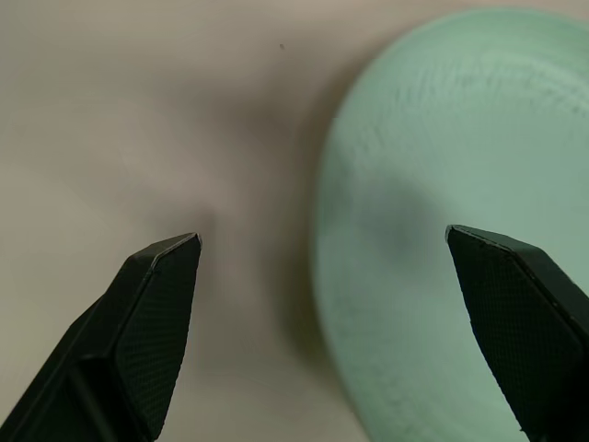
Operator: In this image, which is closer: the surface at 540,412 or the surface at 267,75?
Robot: The surface at 540,412.
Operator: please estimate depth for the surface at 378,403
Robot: 12.4cm.
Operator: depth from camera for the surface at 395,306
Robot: 13.1cm.
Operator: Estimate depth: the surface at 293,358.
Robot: 12.0cm.
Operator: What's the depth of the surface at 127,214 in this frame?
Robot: 12.4cm.
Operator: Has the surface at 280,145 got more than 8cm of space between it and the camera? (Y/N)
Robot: Y.
